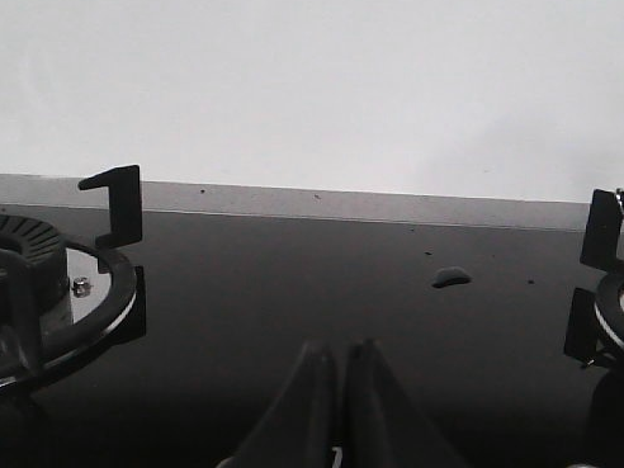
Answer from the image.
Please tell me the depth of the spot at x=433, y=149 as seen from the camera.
It's about 0.562 m away.
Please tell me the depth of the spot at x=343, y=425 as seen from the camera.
It's about 0.109 m away.
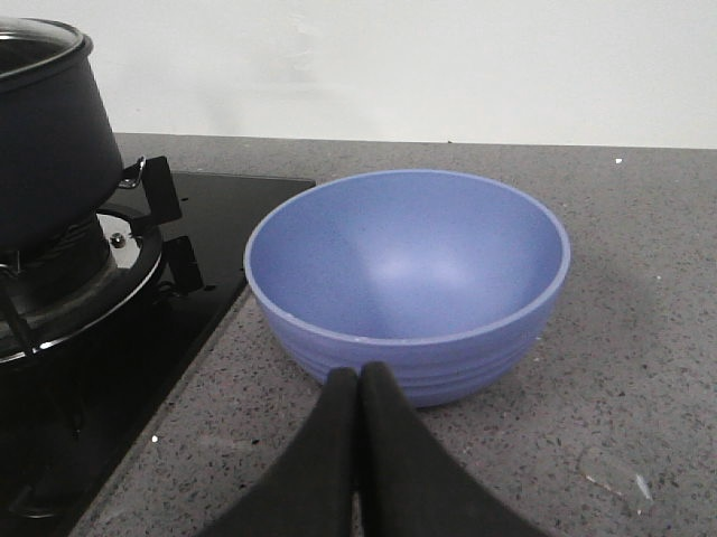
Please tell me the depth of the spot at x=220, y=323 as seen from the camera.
It's about 0.329 m away.
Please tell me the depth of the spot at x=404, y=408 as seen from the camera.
It's about 0.093 m away.
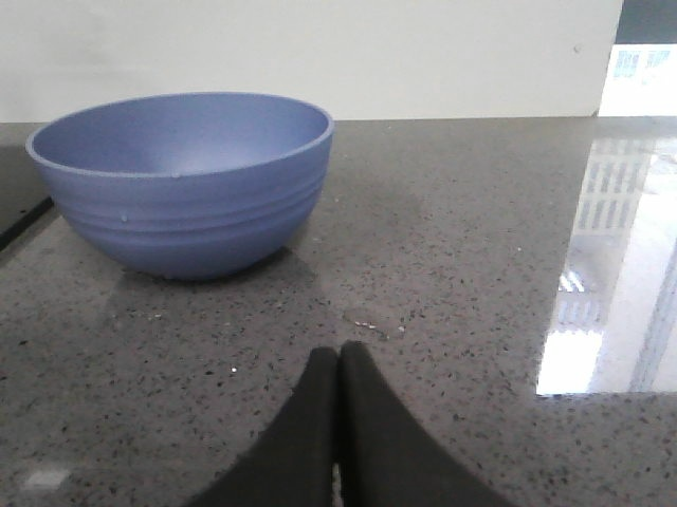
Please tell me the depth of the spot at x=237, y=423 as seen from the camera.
It's about 0.189 m away.
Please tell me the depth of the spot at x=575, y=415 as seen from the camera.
It's about 0.192 m away.
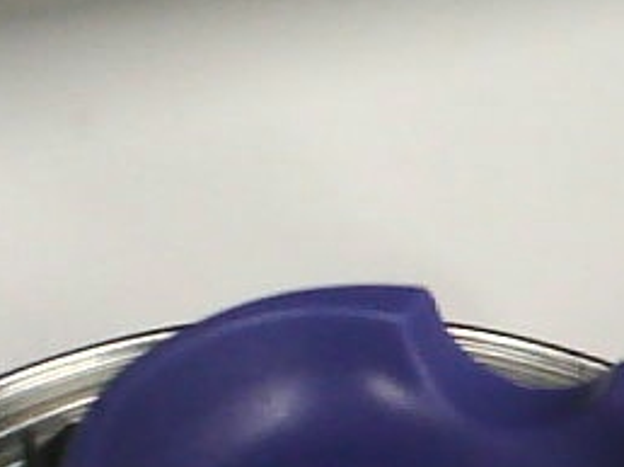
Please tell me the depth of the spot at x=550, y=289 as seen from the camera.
It's about 0.450 m away.
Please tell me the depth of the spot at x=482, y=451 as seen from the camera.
It's about 0.117 m away.
